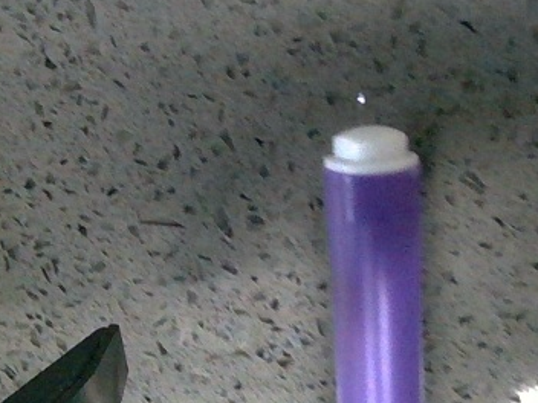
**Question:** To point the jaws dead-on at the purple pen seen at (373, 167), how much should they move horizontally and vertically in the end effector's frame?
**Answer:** 0.001 meters right / 0.030 meters up

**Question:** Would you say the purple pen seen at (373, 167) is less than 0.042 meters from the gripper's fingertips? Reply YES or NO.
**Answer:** YES

